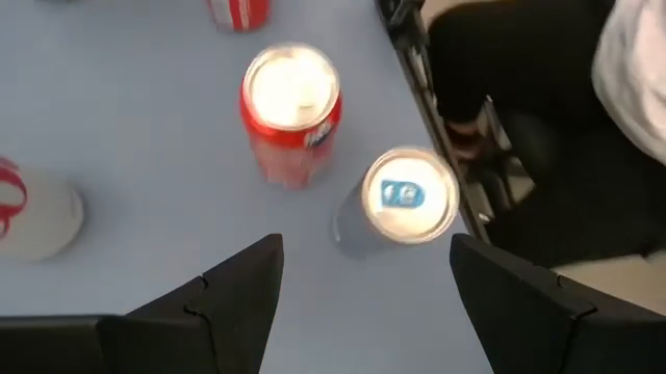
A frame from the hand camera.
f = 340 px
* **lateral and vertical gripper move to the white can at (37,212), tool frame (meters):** left 0.207; down 0.033
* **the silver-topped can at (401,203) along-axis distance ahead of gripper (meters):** 0.059
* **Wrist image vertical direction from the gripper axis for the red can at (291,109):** up
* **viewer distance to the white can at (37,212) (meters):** 0.219
